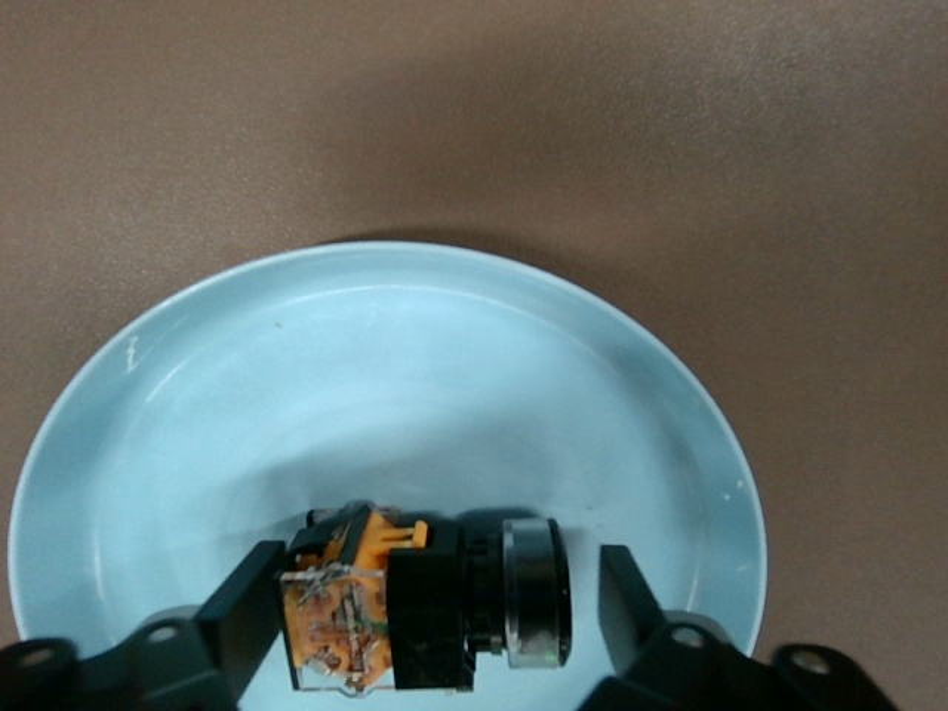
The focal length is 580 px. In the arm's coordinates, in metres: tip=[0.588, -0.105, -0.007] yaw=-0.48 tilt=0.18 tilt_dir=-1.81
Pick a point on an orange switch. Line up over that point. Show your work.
Orange switch: at (422, 608)
Spot straight below the gripper: (442, 578)
Gap right in the picture ≈ -0.002 m
Gap up in the picture ≈ 0.016 m, after correcting for the viewing angle (in raw pixels, the point is below the landing spot)
Picture right, in the arm's axes = (cos(yaw), sin(yaw)) = (cos(-0.48), sin(-0.48)) = (0.887, -0.462)
Picture up, in the arm's axes = (-sin(yaw), cos(yaw)) = (0.462, 0.887)
Move = gap right × picture right + gap up × picture up = -0.002 × (0.887, -0.462) + 0.016 × (0.462, 0.887) = (0.006, 0.015) m
New position = tip + move = (0.588, -0.105) + (0.006, 0.015) = (0.594, -0.090) m
Distance to move = √(0.006² + 0.015²) = 0.016 m
Lined up to begin with (within 0.02 m)? 0.016 < 0.02, so yes
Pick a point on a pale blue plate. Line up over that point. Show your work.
Pale blue plate: at (385, 371)
Spot straight below the gripper: (442, 578)
Gap right in the picture ≈ -0.011 m
Gap up in the picture ≈ 0.064 m
Picture right, in the arm's axes = (cos(yaw), sin(yaw)) = (cos(-0.48), sin(-0.48)) = (0.887, -0.462)
Picture up, in the arm's axes = (-sin(yaw), cos(yaw)) = (0.462, 0.887)
Move = gap right × picture right + gap up × picture up = -0.011 × (0.887, -0.462) + 0.064 × (0.462, 0.887) = (0.020, 0.062) m
New position = tip + move = (0.588, -0.105) + (0.020, 0.062) = (0.608, -0.043) m
Distance to move = √(0.020² + 0.062²) = 0.065 m
Lined up to begin with (within 0.02 m)? 0.065 ≥ 0.02, so no
